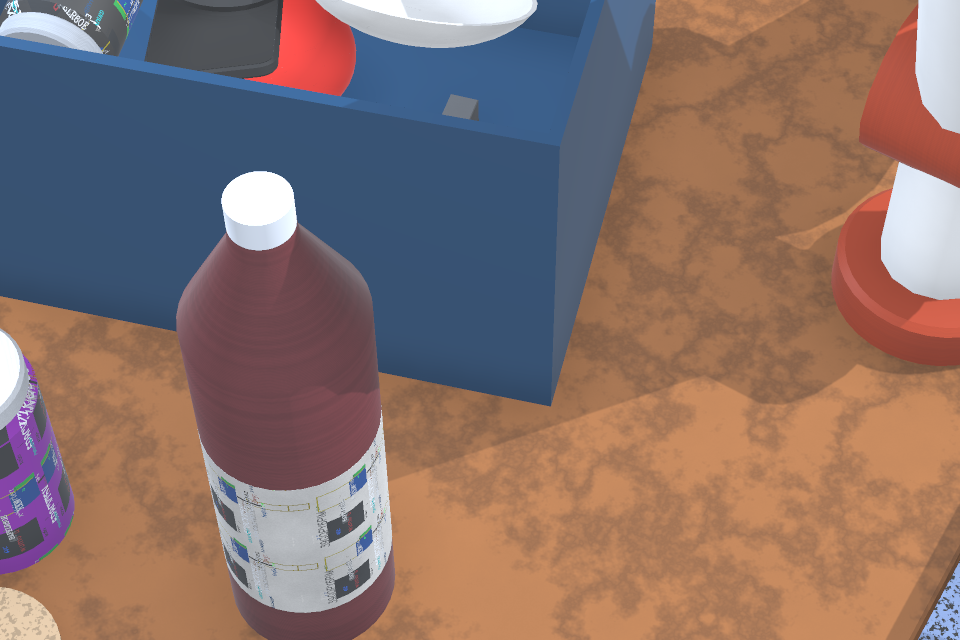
is the camera less than 1500 millimeters away from the point at (418, 527)
(A) Yes
(B) No
A

Distance, the point at (922, 91) to the bottle at (290, 419)?
(A) 644 millimeters
(B) 1092 millimeters
(C) 379 millimeters
C

is the bottle at (290, 419) nearer to camera compared to the point at (726, 23)
(A) No
(B) Yes
B

500 millimeters: is the point at (922, 91) farther than that from the camera?
(A) No
(B) Yes
B

Now determine: the point at (226, 250) or the point at (891, 166), which is farther from the camera?
(A) the point at (226, 250)
(B) the point at (891, 166)
B

Quick check: how far is the point at (891, 166) from the point at (418, 527)?
(A) 894 millimeters
(B) 593 millimeters
(C) 393 millimeters
(D) 261 millimeters
C

How distant is the point at (134, 331) from the point at (226, 250)?
(A) 2255 millimeters
(B) 648 millimeters
(C) 1209 millimeters
(D) 347 millimeters
D

Tell me the distance from the viewpoint to the point at (821, 336).
(A) 2176 millimeters
(B) 1168 millimeters
(C) 4053 millimeters
(D) 7549 millimeters
B

